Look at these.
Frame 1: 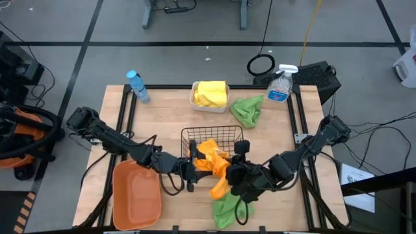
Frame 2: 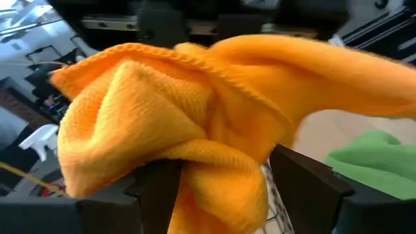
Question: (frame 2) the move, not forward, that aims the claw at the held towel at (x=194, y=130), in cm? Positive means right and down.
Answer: (-2, -2)

